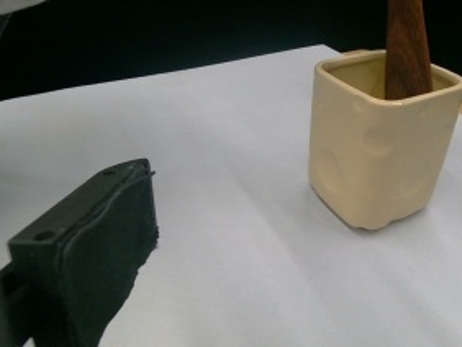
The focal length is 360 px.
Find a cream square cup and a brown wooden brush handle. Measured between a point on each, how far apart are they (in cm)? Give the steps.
Cream square cup: pixel (380, 138), depth ≈ 21.6 cm
Brown wooden brush handle: pixel (407, 66), depth ≈ 22.1 cm
Difference in the image plane ≈ 4.8 cm
Depth difference = 22.1 − 21.6 = 0.5 cm
Total distance = √(difference in the image plane² + depth difference²) = √(4.8² + 0.5²) = 4.8 cm
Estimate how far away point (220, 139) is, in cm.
37.6
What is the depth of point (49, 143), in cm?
36.8
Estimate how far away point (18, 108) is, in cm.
42.8
